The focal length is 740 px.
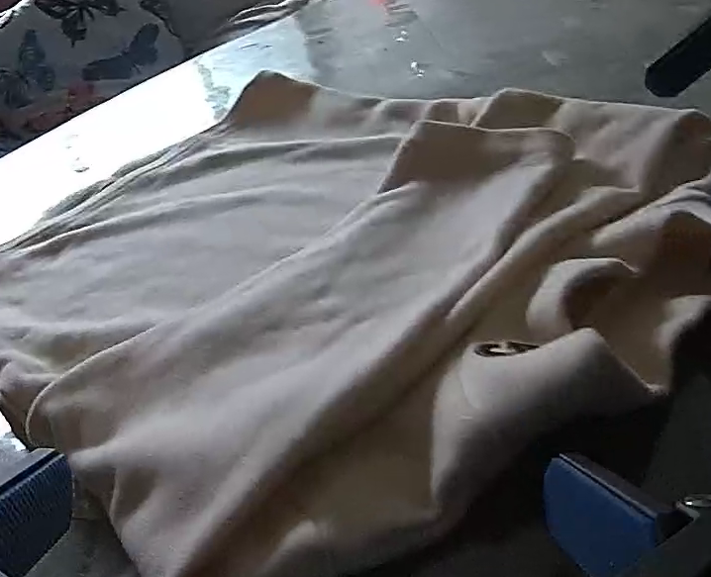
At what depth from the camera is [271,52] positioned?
61.6 centimetres

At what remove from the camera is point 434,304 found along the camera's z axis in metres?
0.208

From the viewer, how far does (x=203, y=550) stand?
0.145 metres

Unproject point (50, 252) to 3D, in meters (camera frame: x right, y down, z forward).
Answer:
(-0.157, -0.018, 0.358)

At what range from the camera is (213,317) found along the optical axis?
0.237m

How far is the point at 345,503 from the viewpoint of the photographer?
0.517 feet

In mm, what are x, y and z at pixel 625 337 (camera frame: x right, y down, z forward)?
(73, 13, 190)

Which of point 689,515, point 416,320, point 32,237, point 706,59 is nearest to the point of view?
point 689,515

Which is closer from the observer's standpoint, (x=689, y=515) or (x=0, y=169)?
(x=689, y=515)

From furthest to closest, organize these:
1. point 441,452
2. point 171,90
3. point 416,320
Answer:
point 171,90 → point 416,320 → point 441,452

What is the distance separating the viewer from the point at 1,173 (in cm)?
51.8

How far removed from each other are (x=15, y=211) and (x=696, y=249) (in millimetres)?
392

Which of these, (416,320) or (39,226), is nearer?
(416,320)

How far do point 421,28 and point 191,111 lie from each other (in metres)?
0.196

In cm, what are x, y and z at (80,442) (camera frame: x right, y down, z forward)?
(-7.7, 4.4, 19.5)

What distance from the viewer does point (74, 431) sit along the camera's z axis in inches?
7.80

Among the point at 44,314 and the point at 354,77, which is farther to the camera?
the point at 354,77

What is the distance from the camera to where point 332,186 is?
0.344 m

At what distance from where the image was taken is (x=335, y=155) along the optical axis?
0.375 meters

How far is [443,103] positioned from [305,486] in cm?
26.4

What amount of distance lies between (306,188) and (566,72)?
0.178m

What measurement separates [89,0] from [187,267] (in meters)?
1.747

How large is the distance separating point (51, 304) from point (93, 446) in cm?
13.8
